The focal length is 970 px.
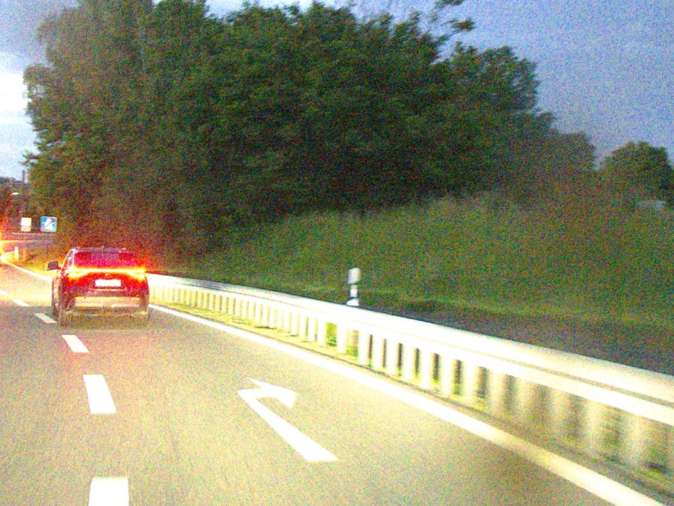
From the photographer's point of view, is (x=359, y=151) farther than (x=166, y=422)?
Yes

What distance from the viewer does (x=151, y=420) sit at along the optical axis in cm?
919

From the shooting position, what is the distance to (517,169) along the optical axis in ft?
228

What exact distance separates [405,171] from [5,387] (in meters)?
26.3

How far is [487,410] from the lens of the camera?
993 cm

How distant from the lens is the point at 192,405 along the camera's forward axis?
10.1 meters

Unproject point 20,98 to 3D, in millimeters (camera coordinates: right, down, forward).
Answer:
(-22414, -10448, 67797)

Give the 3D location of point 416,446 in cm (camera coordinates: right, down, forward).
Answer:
(65, 151, 804)

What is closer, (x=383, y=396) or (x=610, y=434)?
(x=610, y=434)

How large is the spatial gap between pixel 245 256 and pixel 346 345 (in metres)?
15.3

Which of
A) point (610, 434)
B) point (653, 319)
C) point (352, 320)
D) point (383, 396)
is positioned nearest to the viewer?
point (610, 434)

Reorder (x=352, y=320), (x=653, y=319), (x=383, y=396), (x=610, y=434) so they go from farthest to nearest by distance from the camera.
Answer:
(x=352, y=320) > (x=383, y=396) > (x=653, y=319) > (x=610, y=434)

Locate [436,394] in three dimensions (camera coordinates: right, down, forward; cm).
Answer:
(111, 151, 1100)

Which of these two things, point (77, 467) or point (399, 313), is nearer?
point (77, 467)

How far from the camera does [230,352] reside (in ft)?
50.9

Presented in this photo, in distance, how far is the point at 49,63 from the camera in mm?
66868

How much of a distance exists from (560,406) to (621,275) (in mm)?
4291

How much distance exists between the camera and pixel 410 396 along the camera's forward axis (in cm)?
1081

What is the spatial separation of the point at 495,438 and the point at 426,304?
23.9 ft

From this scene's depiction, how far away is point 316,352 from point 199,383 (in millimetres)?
4003

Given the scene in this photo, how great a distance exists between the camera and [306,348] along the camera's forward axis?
16.3 meters

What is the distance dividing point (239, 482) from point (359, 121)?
26458 millimetres

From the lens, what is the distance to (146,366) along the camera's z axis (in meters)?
13.5
